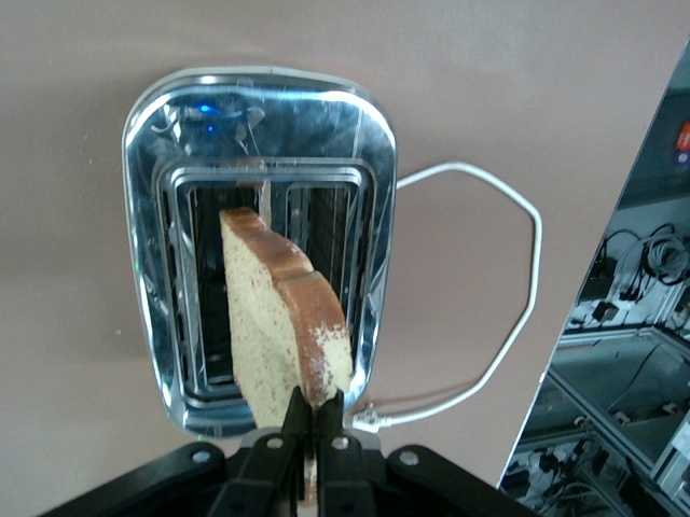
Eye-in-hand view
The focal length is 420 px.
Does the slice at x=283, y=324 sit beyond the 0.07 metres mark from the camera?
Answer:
Yes
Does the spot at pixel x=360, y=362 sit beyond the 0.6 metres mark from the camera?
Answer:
No
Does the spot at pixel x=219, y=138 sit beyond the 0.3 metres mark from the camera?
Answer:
No
